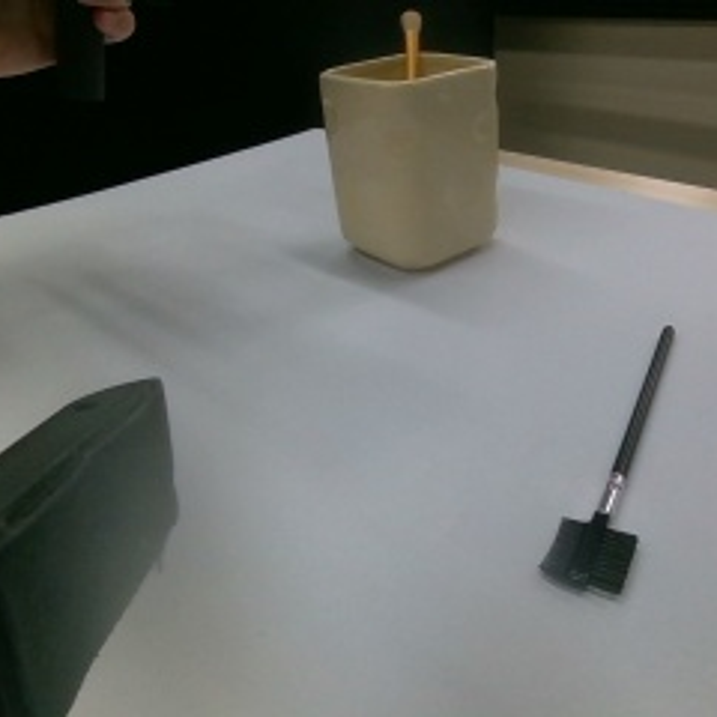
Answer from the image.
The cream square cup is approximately ninety-seven millimetres in width.
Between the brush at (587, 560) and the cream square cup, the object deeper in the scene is the cream square cup.
